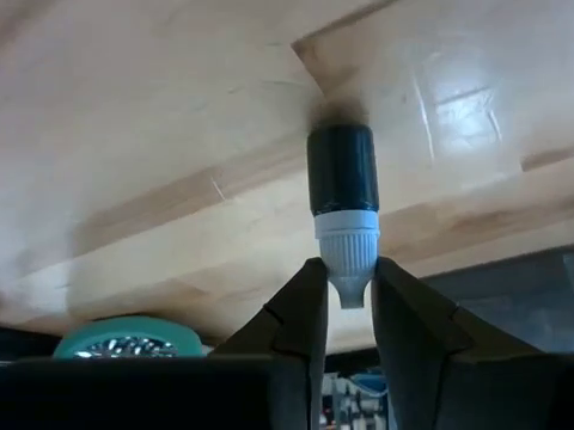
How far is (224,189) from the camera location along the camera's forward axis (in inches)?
5.38

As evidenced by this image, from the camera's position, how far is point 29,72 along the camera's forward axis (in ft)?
0.306

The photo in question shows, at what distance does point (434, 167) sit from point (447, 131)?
0.059ft

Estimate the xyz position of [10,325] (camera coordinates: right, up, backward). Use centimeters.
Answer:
(-17.4, -7.0, -25.9)

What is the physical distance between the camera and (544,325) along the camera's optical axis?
0.180m

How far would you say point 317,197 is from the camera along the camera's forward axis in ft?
0.350

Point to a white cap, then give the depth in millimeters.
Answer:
(348, 249), 100 millimeters

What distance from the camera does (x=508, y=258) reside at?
0.202m

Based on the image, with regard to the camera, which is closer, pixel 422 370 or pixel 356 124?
pixel 422 370

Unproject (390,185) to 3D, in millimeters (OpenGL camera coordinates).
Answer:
(37, 11, -138)

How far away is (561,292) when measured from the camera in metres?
0.183

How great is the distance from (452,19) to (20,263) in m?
0.194

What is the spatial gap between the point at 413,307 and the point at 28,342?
294 millimetres

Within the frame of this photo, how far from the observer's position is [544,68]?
0.093 meters

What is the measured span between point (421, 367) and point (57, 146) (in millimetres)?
111

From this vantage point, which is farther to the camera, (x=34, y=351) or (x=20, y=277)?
(x=34, y=351)

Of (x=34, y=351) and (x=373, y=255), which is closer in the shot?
(x=373, y=255)

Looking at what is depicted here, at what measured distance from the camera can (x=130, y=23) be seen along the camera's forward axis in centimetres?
8.3
